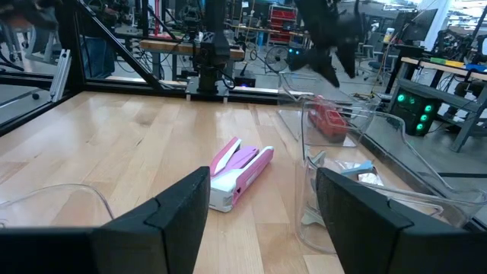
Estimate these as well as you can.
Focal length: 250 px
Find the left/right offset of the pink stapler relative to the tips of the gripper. left: 1.8 centimetres
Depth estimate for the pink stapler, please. 36.2 centimetres
